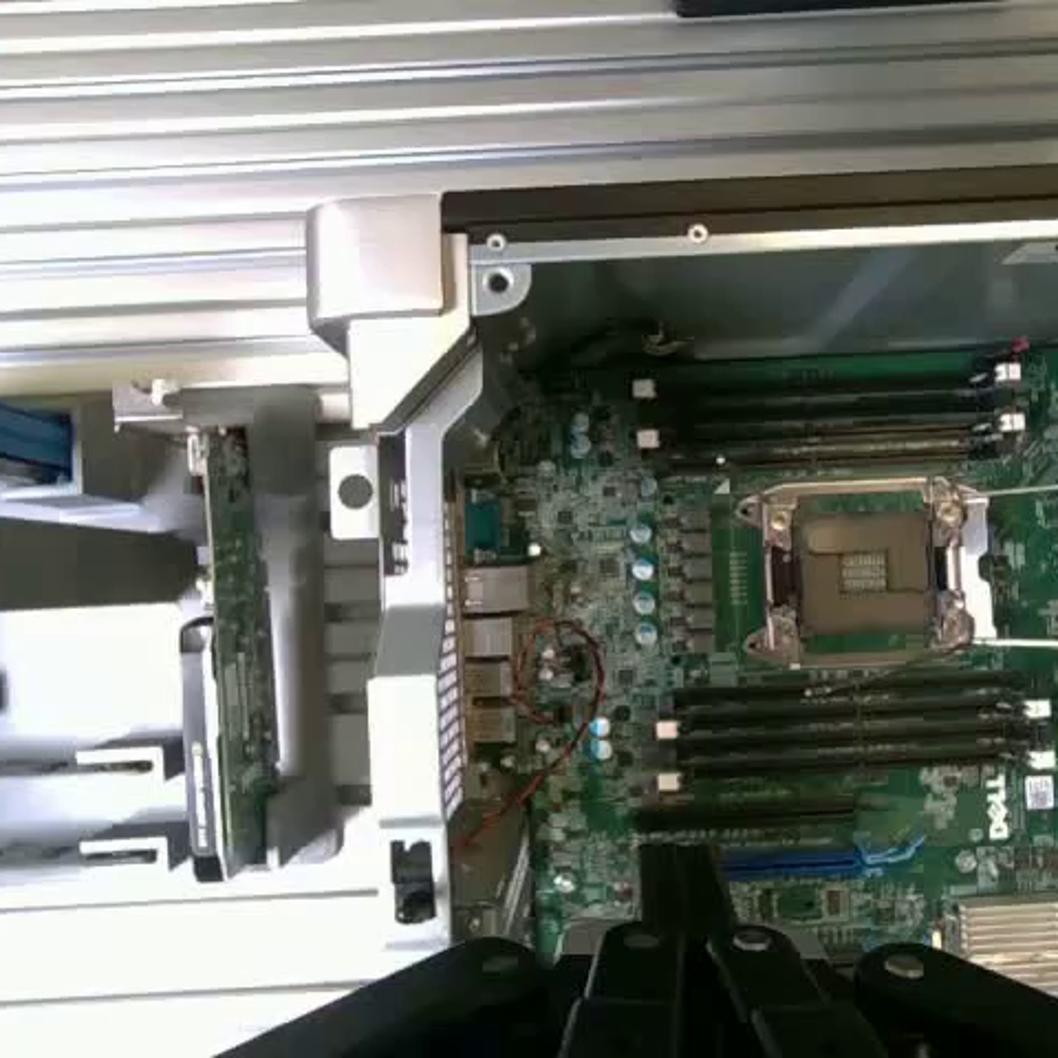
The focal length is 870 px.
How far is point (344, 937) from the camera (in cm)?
37.3
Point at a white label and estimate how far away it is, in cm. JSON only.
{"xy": [1039, 792], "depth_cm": 35.7}
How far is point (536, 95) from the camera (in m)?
0.388
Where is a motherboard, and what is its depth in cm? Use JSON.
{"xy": [805, 616], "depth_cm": 35.9}
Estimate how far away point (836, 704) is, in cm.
35.7
